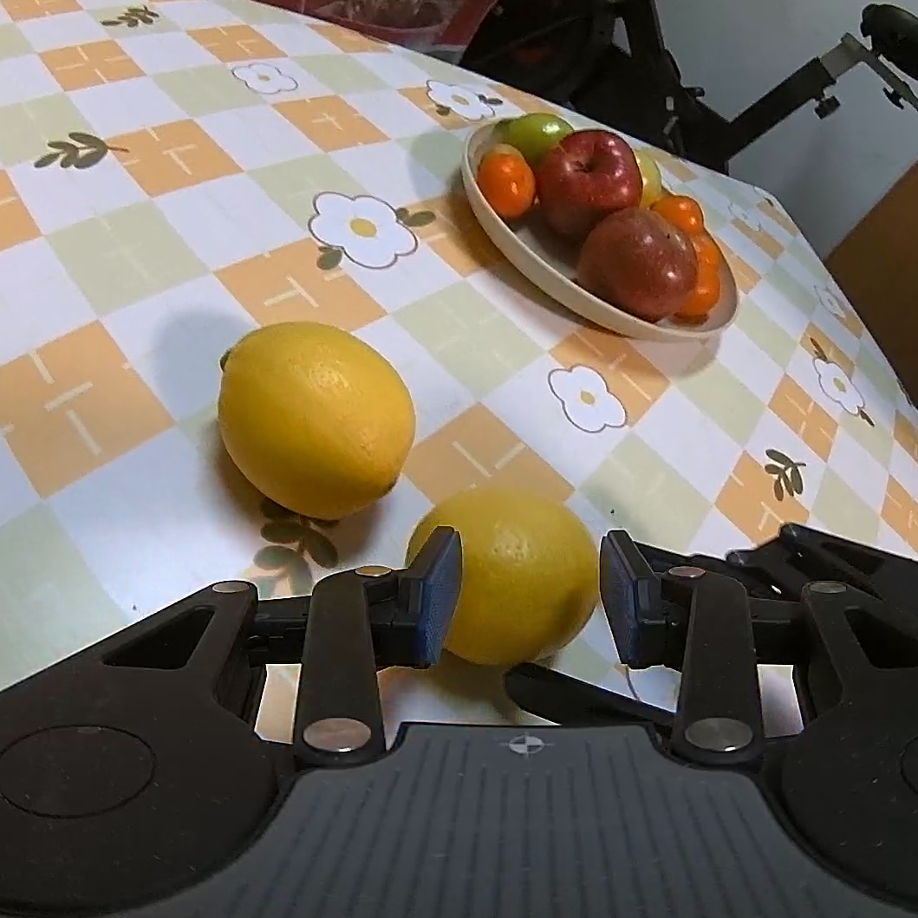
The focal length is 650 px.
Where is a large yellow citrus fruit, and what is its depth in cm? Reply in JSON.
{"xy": [316, 417], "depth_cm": 17.0}
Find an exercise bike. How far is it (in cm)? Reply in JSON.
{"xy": [548, 34], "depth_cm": 128.1}
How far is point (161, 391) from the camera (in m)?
0.200
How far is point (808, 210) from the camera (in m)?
1.416
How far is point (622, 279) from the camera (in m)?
0.316
